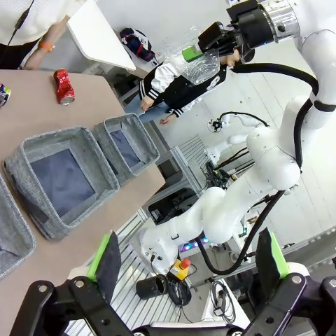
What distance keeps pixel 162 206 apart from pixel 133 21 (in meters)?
1.961

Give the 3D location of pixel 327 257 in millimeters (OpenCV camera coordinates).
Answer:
(2191, 1238, 2870)

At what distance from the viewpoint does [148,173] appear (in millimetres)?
1103

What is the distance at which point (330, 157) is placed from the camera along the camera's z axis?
298.8cm

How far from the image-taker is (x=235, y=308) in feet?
3.926

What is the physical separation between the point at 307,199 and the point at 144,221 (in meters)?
2.986

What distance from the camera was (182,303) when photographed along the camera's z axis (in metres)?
1.040

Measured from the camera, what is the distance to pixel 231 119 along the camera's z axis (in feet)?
10.634

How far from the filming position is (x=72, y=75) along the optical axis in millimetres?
936

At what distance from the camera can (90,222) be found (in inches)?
26.39

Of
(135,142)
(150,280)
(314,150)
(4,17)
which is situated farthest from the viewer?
(314,150)

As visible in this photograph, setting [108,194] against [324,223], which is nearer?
[108,194]

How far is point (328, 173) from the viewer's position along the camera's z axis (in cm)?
304.3

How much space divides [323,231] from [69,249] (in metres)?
3.831

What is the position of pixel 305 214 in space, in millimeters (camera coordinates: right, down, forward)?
(2003, 669, 3316)

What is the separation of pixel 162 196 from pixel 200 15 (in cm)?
240.4

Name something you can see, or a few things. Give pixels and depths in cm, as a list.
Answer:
- red emergency-stop button (183, 263): 107.6 cm

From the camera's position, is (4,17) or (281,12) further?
(4,17)
